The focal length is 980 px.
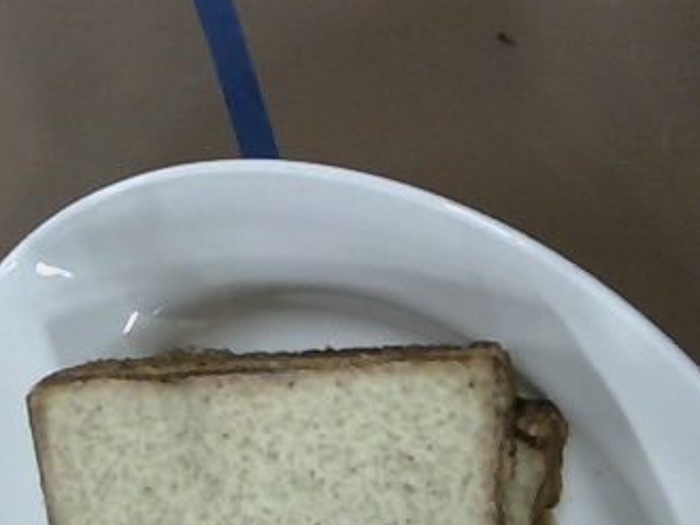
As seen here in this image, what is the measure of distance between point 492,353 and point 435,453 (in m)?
0.022

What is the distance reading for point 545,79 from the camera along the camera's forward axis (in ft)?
0.666

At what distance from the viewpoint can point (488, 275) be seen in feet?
0.609

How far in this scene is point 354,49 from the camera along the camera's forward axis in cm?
21.7

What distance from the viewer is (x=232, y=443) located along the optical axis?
20.1 cm

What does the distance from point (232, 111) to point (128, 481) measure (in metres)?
0.088

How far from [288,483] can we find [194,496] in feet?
0.073

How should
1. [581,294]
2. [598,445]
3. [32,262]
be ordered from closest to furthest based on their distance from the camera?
[581,294], [598,445], [32,262]

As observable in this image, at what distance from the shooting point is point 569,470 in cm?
21.0

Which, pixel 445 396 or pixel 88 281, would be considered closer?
pixel 445 396

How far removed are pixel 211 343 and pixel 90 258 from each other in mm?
35

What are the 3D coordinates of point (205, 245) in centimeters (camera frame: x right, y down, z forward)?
(-3.2, -0.4, 21.4)

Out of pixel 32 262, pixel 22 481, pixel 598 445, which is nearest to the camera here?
pixel 598 445

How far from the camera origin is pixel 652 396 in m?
0.181

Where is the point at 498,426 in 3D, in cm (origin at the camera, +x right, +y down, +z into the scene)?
(2.8, 3.0, 18.4)

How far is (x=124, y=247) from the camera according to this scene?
22.0 cm

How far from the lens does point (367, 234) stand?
0.194 metres

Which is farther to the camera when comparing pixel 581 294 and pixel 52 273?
pixel 52 273

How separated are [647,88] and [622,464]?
75 millimetres

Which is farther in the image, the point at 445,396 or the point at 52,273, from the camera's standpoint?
the point at 52,273

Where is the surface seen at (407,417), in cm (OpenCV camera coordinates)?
(1.1, 2.9, 18.7)

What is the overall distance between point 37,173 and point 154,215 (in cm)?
6.8

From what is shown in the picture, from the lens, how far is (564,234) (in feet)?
0.692
